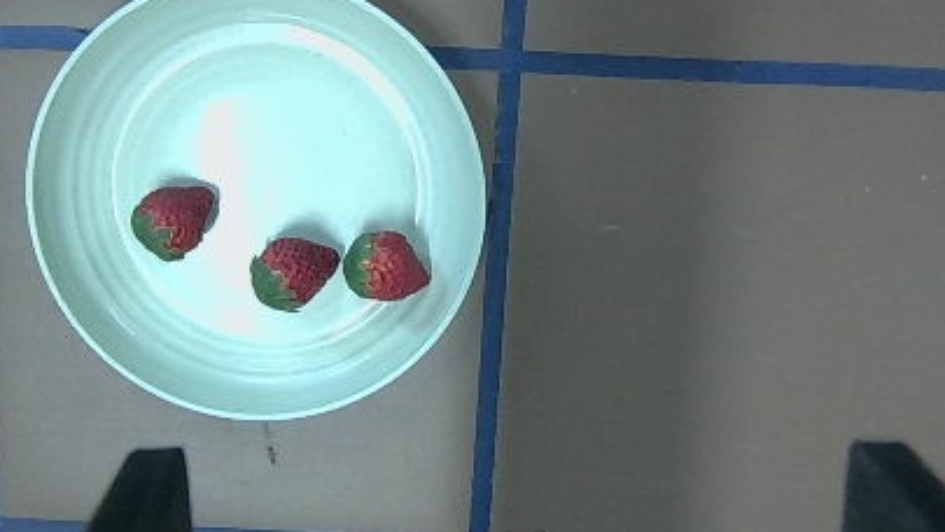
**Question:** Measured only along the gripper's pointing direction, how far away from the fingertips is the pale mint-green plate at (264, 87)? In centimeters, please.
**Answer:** about 32.9 centimeters

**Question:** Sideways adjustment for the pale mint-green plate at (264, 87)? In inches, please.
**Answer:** left: 3.7 inches

